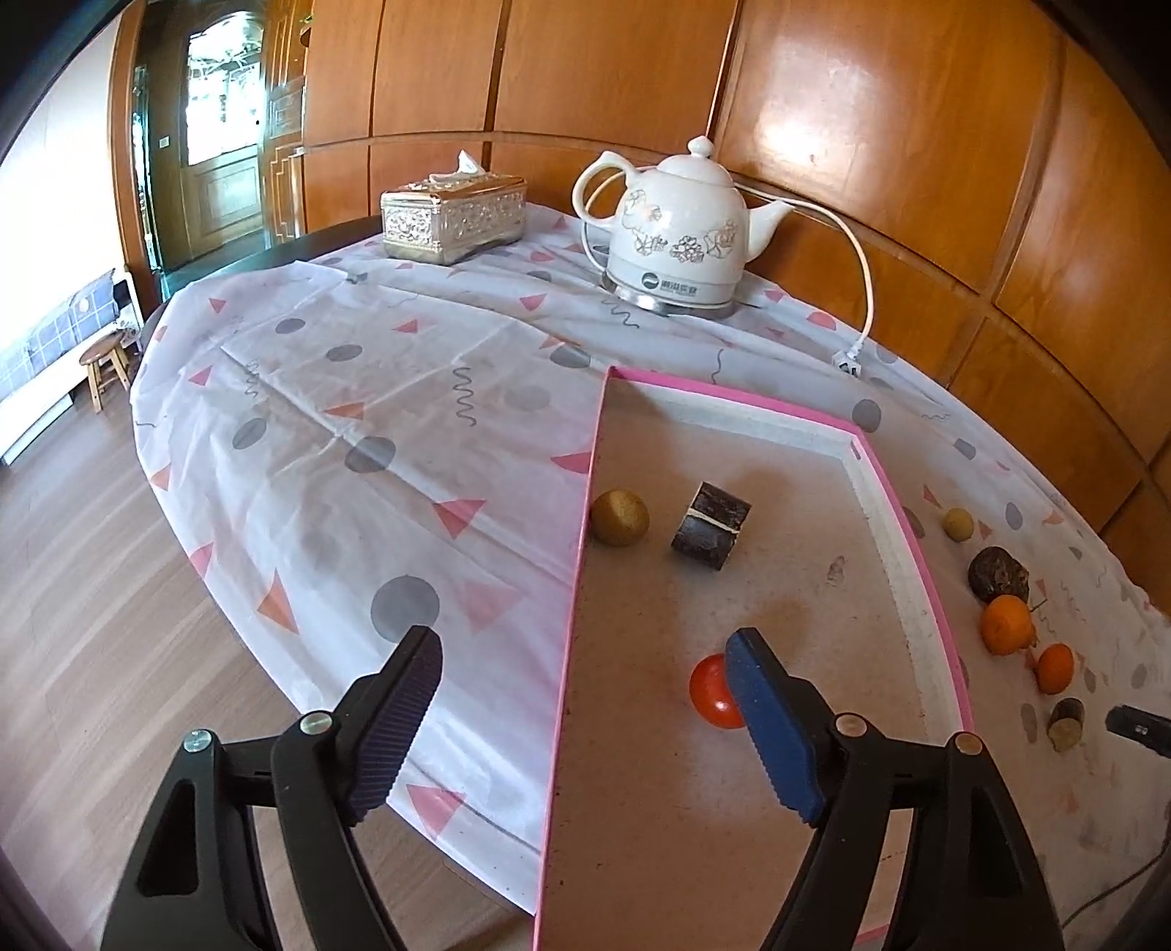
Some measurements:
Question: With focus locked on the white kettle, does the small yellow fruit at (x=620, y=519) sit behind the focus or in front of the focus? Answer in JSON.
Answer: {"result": "in front of the focus"}

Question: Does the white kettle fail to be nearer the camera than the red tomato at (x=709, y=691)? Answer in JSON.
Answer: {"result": "yes"}

